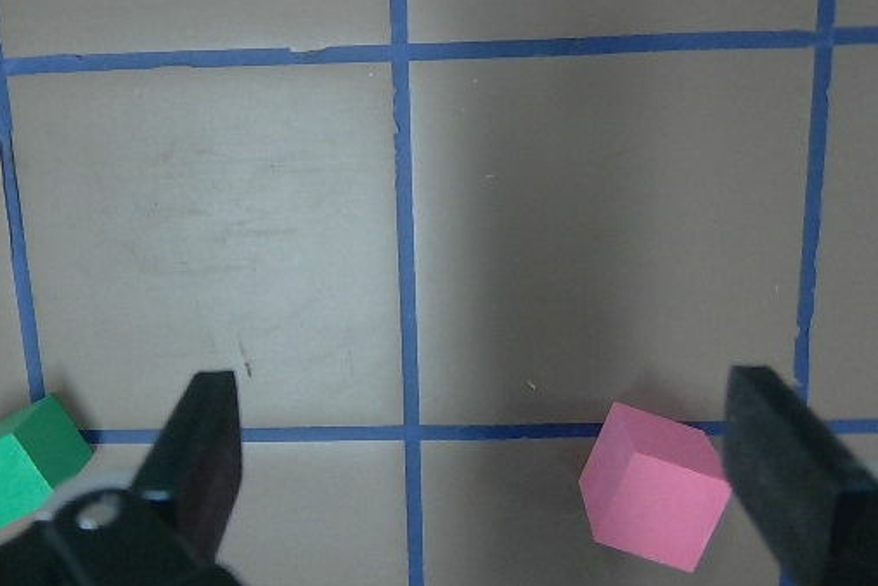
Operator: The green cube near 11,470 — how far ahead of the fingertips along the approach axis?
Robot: Approx. 272 millimetres
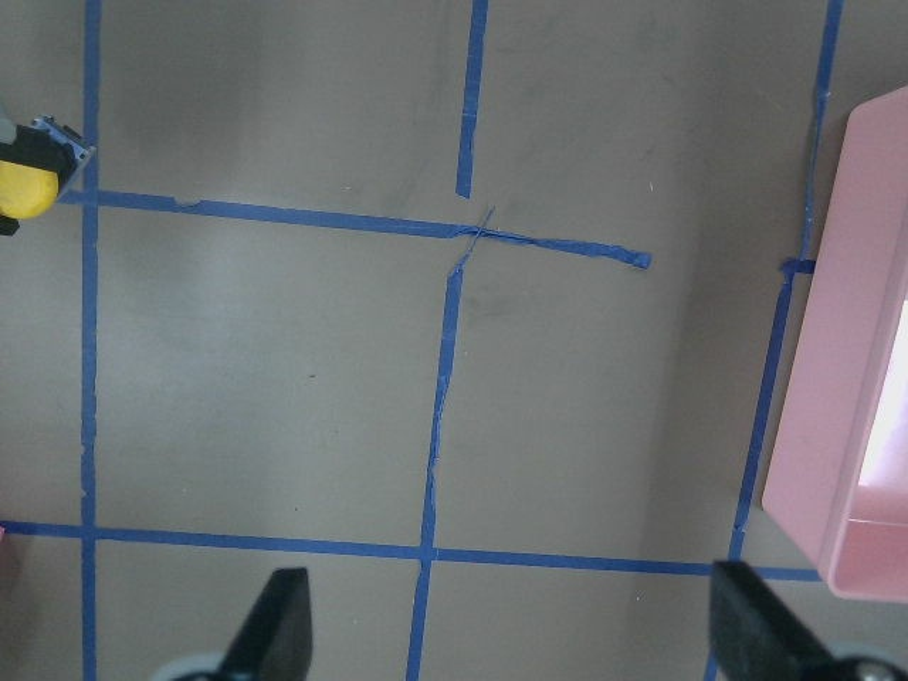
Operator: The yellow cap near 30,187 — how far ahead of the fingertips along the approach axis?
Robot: Approx. 159 millimetres
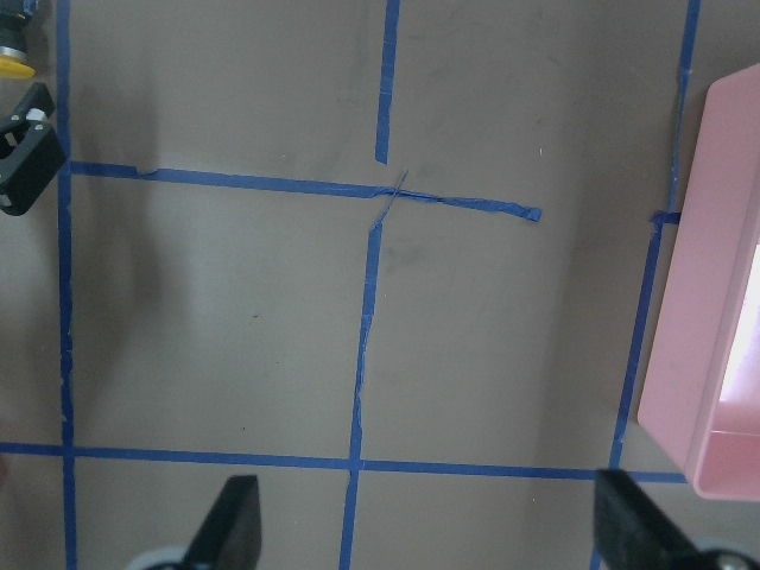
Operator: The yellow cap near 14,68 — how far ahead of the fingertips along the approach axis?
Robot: Approx. 239 millimetres
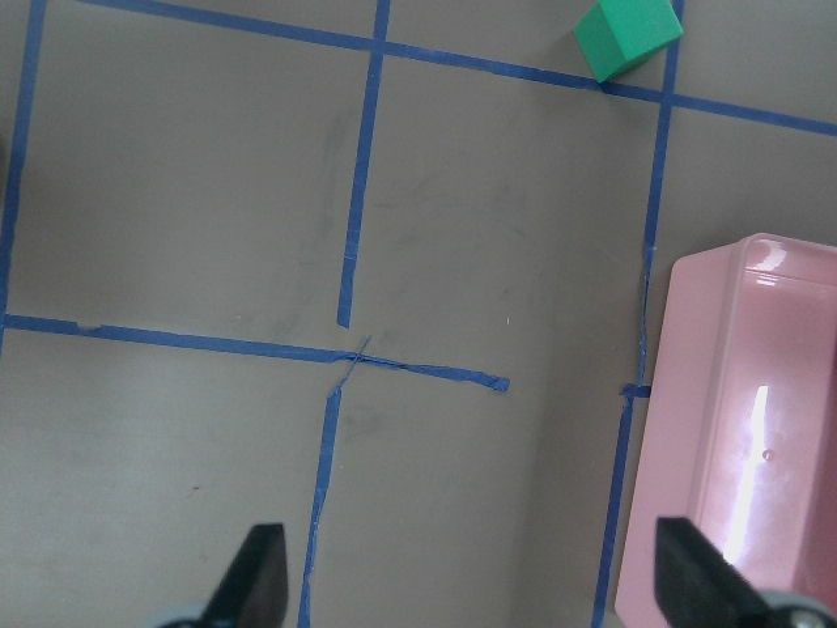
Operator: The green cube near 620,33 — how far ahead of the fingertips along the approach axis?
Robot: Approx. 301 millimetres
